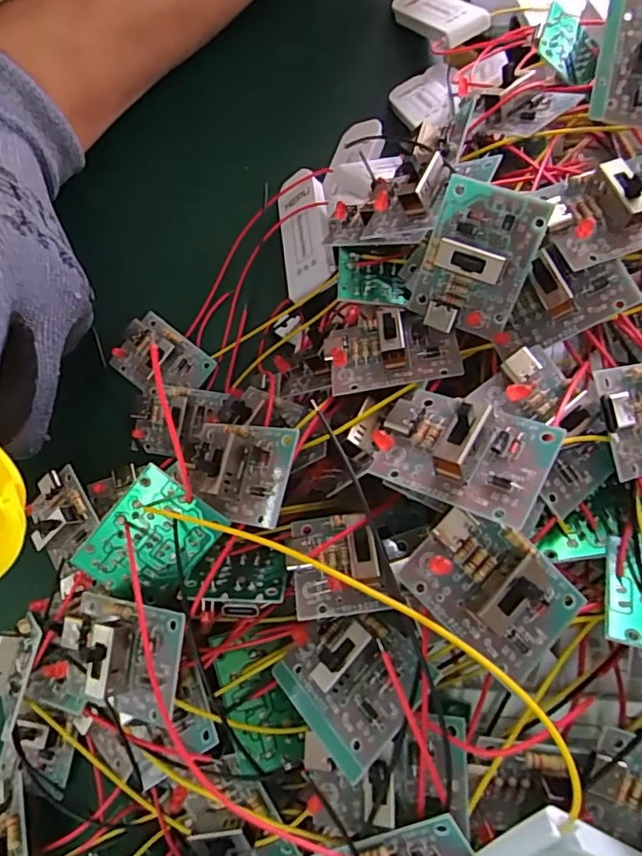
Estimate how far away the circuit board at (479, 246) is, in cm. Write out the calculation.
Endpoints: (502, 187), (446, 333)
Physical span ≈ 3.9 cm
Span in the image = √((502 − 446)² + (333 − 187)²) = 156 px
Focal length ≈ 550 px
Depth = focal length × physical span / span in the image = 550 × 3.9 / 156 = 13.8 cm
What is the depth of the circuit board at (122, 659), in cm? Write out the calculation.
Endpoints: (60, 643), (179, 671)
Physical span ≈ 3.0 cm
Span in the image = √((179 − 60)² + (671 − 643)²) = 122 px
Depth = focal length × physical span / span in the image = 550 × 3.0 / 122 = 13.5 cm
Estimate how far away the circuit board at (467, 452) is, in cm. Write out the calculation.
Endpoints: (385, 419), (547, 478)
Physical span ≈ 3.6 cm
Span in the image = √((547 − 385)² + (478 − 419)²) = 172 px
Depth = focal length × physical span / span in the image = 550 × 3.6 / 172 = 11.5 cm
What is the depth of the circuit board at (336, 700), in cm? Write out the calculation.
Endpoints: (313, 733), (410, 638)
Physical span ≈ 3.2 cm
Span in the image = √((410 − 313)² + (733 − 638)²) = 136 px
Depth = focal length × physical span / span in the image = 550 × 3.2 / 136 = 12.9 cm
